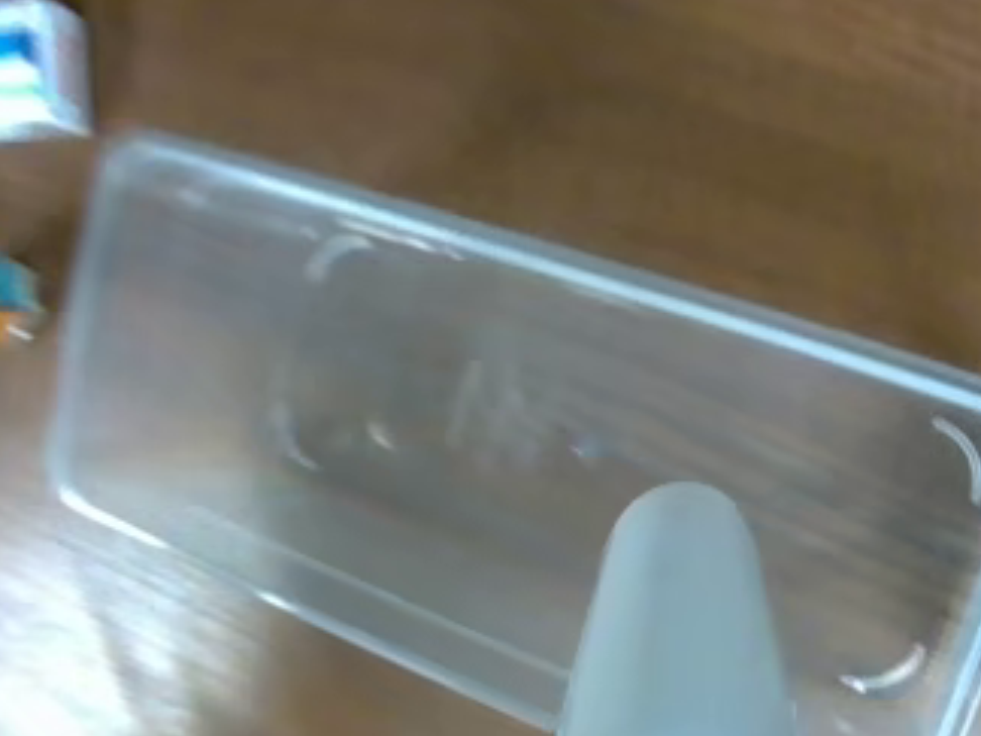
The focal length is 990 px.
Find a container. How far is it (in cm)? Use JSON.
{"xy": [386, 392], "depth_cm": 41.1}
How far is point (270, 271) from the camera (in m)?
0.424
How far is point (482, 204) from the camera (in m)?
0.390
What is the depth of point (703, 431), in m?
0.369
